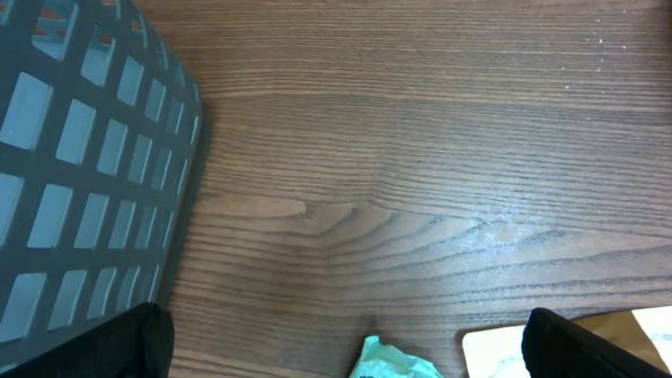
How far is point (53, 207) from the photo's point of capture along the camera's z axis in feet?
0.497

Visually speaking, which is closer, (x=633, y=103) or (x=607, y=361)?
(x=607, y=361)

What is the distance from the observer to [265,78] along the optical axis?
1.016ft

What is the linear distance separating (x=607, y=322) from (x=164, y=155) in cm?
30.2

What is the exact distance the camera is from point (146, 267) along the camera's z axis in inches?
8.95

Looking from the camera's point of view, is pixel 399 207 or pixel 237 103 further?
pixel 237 103

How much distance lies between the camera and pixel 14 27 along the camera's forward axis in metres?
0.127

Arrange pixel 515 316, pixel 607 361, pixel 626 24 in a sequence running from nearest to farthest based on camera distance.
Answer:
1. pixel 607 361
2. pixel 515 316
3. pixel 626 24

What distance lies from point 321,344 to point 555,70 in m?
0.269

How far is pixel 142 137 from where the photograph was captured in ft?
0.668

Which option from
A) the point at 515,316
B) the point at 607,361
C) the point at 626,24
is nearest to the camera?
the point at 607,361

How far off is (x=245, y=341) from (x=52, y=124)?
19.2 cm

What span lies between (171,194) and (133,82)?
79 millimetres

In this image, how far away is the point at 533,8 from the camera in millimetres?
285

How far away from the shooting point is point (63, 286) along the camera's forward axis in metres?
0.164

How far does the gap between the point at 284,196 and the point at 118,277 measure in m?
0.124

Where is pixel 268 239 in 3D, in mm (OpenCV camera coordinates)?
(-51, 39, 282)

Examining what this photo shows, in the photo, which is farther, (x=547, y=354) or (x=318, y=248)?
(x=318, y=248)

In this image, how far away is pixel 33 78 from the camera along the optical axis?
0.444ft

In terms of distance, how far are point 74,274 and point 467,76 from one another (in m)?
0.281

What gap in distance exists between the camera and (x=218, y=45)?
0.322 m

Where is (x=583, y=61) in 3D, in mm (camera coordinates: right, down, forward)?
(187, -97, 272)

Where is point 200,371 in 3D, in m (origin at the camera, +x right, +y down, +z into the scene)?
(-0.101, 0.136, 0.271)
